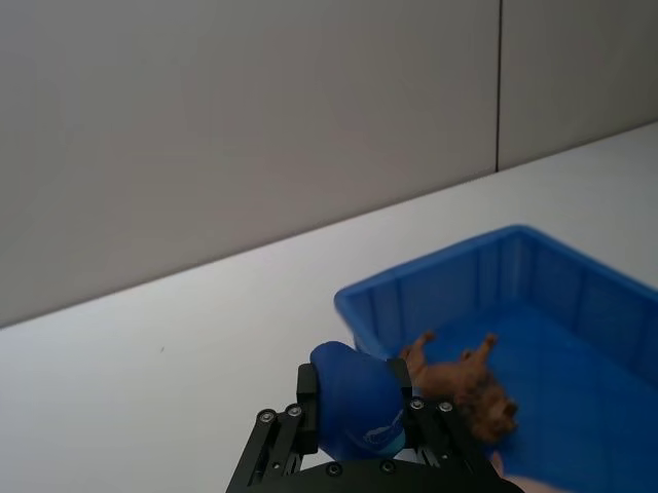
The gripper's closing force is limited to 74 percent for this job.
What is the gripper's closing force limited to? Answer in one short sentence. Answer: The closing force is limited to 74 percent.
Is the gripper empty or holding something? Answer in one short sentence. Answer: The gripper is holding a blue object.
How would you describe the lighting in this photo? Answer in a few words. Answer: Rather dim and soft
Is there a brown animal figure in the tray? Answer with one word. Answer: Yes
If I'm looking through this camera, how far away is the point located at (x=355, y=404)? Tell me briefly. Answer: The point located at (x=355, y=404) sits about 14.7cm away.
